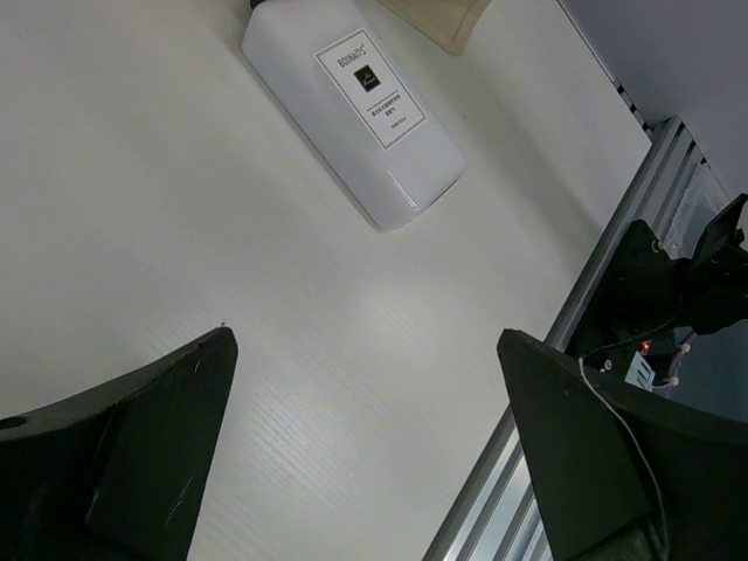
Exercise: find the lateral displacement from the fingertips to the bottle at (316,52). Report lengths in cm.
Roughly 3.7 cm to the left.
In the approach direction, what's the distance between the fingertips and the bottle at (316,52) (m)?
Around 0.211 m forward.
